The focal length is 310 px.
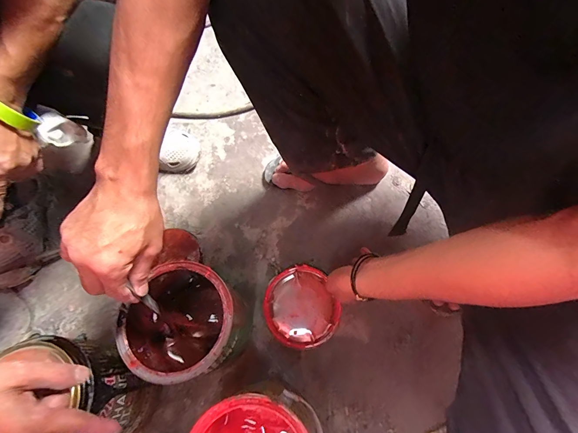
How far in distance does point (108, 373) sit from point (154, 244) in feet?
0.768

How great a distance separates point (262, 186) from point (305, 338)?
1.132 ft

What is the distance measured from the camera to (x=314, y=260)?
0.659 m

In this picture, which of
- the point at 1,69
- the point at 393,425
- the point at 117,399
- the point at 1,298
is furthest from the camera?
the point at 1,298

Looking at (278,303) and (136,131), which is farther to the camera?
(278,303)

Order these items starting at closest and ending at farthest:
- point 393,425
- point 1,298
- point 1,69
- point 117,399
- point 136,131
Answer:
point 136,131 → point 1,69 → point 117,399 → point 393,425 → point 1,298

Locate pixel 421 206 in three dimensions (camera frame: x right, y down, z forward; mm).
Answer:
(289, -22, 683)

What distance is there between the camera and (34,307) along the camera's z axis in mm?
626

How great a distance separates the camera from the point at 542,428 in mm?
273

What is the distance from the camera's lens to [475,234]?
308 millimetres

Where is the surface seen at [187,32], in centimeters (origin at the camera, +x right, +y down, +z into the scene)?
(-9.2, -16.8, 28.4)

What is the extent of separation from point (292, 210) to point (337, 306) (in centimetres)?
22.9

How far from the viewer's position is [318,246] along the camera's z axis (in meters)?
0.670

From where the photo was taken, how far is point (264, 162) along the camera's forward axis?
2.442ft

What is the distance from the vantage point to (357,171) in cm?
64.6

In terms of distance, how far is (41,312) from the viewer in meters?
0.622

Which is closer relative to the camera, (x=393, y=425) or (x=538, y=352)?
(x=538, y=352)

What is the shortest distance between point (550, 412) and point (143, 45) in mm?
480

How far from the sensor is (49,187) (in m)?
0.692

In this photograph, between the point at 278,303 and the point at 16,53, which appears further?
the point at 278,303

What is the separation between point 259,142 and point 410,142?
476 mm

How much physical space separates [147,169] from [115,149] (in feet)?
0.108

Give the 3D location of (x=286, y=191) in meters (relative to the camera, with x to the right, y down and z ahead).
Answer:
(-0.006, -0.058, 0.715)
